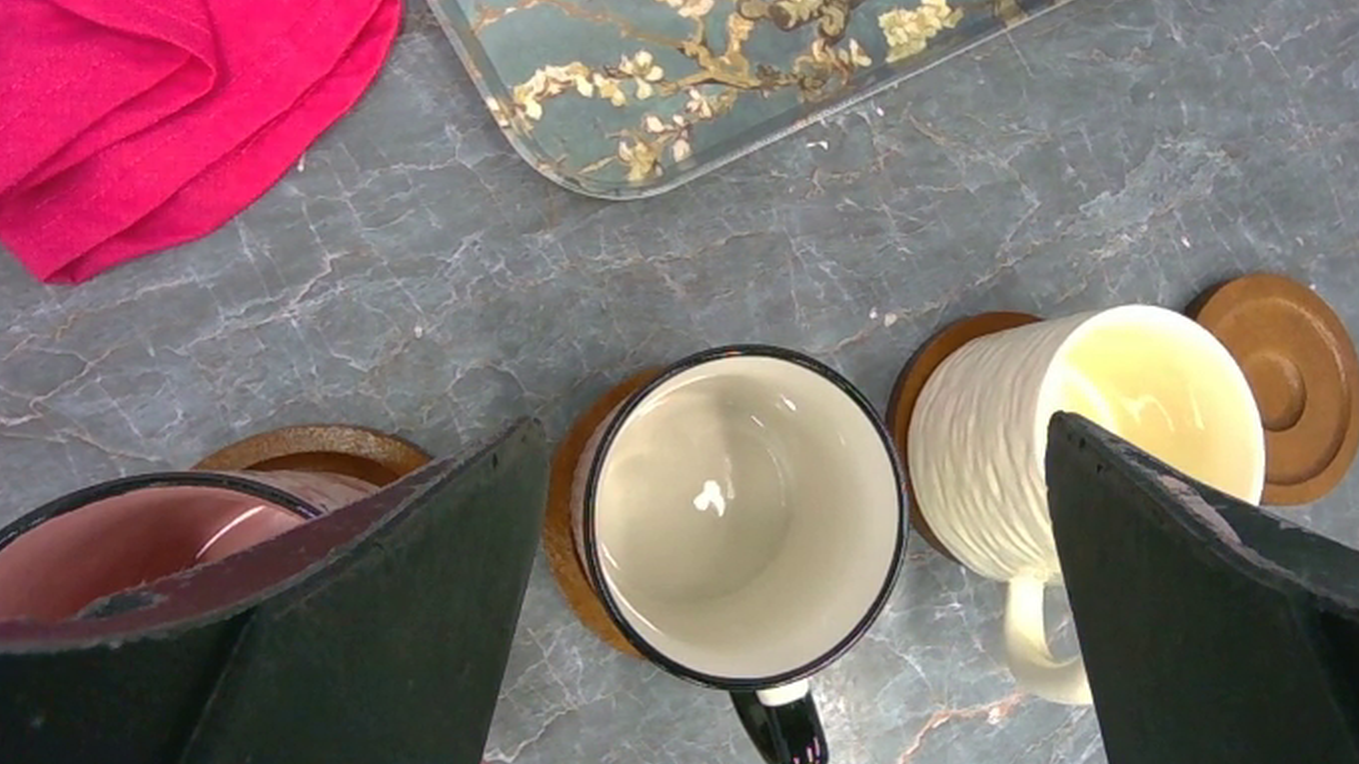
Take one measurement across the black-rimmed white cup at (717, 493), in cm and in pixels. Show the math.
Real span ≈ 8.9 cm
Endpoints: (620, 407), (869, 626)
Apparent span = sqrt((869 - 620)^2 + (626 - 407)^2) = 332 px
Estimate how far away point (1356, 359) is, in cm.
42.0
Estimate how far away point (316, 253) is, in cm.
30.0
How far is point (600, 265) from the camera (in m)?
0.329
